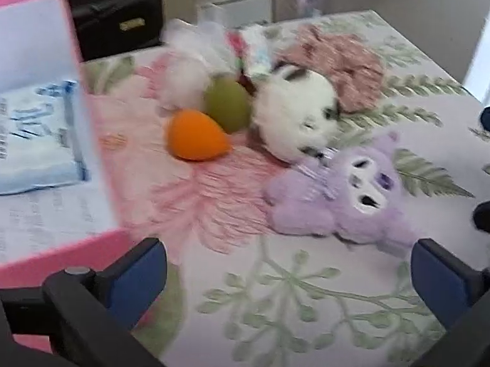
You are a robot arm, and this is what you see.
Which direction of camera yaw, right or left, would take the black suitcase at <116, 9> farther from the middle of the image?
Answer:
right
Does a push to the left in the image carry the orange sponge toward or away from the purple plush toy?
Answer:
away from
If the purple plush toy were knocked directly away from the orange sponge, would it slide toward the right or left edge of the picture?
Answer:
right
If you slide a card upward over the picture from the bottom, which of the orange sponge or the purple plush toy disappears sooner?
Answer:
the purple plush toy
In image coordinates where y increases downward, which object has the bigger y value: the purple plush toy or the orange sponge?
Answer:
the purple plush toy
